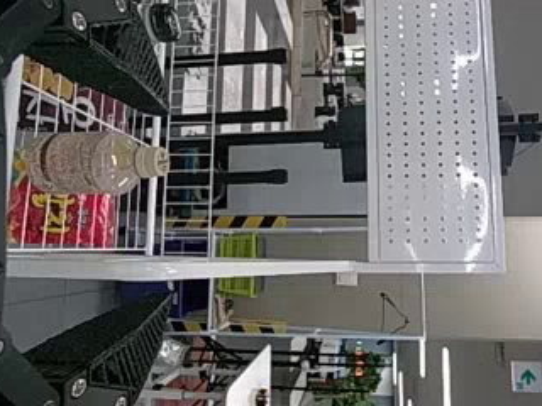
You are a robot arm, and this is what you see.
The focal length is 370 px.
How much jaw opening does the bottle at (80,163) require?
[A] 83 mm
[B] 58 mm
Answer:
B
Length of the bottle at (80,163) (longest side)?
[A] 135 mm
[B] 294 mm
[C] 29 mm
[D] 62 mm
Answer:
A
From where this photo was taken, how far away is the bottle at (80,163)?
[A] 36 mm
[B] 164 mm
[C] 77 mm
[D] 348 mm
Answer:
D
